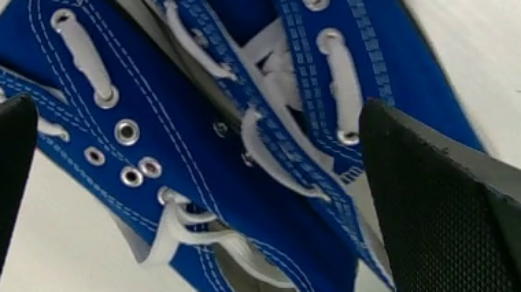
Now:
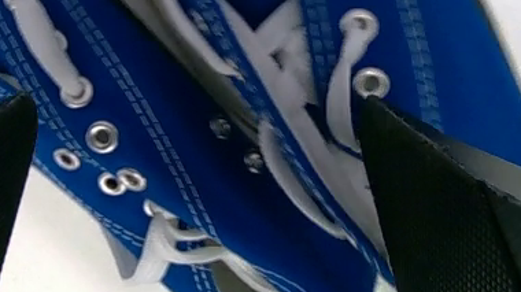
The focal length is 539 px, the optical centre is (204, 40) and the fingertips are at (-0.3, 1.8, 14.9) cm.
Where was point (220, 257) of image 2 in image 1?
[220, 239]
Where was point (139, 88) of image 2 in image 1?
[156, 94]
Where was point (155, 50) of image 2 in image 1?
[165, 63]
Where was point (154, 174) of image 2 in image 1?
[169, 162]
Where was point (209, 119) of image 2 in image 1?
[211, 122]
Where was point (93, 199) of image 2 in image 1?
[116, 191]
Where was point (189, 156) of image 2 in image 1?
[196, 148]
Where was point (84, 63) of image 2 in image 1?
[113, 74]
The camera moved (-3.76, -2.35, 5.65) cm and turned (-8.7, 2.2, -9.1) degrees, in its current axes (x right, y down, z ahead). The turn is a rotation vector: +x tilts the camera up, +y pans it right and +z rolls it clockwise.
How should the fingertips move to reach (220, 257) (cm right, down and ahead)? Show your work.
Same point in image 1: (220, 239)
Lens distortion: small
Without the rotation = (220, 239) rotated by (8.7, -2.2, 9.1) degrees = (175, 149)
Shift in y = 149 - 257 = -108 px
Pixels from centre = 149 - 40 = 109 px
Depth = (focal length × move down - pixels from centre × move ahead) / shift = (539 × (-2.35) - 109 × 5.65) / (-108) = (-1266.65 - 615.85) / (-108) = -1882.5 / (-108) = 17.4 cm
Right of the camera = (x - centre x) × depth / focal length = (220 - 204) × 17.4 / 539 = 0.5 cm
Down from the camera = (y - centre y) × depth / focal length = (257 - 40) × 17.4 / 539 = 7.0 cm
Offset = (right, down, depth) - fingertips = (0.5, 7.0, 17.4) - (-0.3, 1.8, 14.9) = (0.8, 5.2, 2.5) cm
Between the fingers? no
